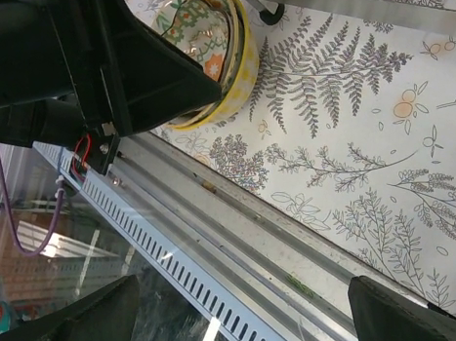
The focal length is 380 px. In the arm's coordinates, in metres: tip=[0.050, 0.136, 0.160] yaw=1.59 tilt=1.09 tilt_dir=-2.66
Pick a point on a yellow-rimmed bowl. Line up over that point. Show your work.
Yellow-rimmed bowl: at (234, 99)
Going straight down, the gripper lands at: (390, 259)
Error right in the picture ~ -0.112 m
Error up in the picture ~ 0.130 m
Picture right, in the arm's axes = (cos(yaw), sin(yaw)) = (cos(1.59), sin(1.59)) = (-0.019, 1.000)
Picture up, in the arm's axes = (-sin(yaw), cos(yaw)) = (-1.000, -0.019)
Move = error right * picture right + error up * picture up = -0.112 * (-0.019, 1.000) + 0.130 * (-1.000, -0.019) = (-0.128, -0.114) m
Target = tip + move = (0.050, 0.136) + (-0.128, -0.114) = (-0.078, 0.022) m
Length of the move = sqrt((-0.128)**2 + (-0.114)**2) = 0.171 m
Lined up before moving (within 0.02 m)? 0.171 >= 0.02, so no
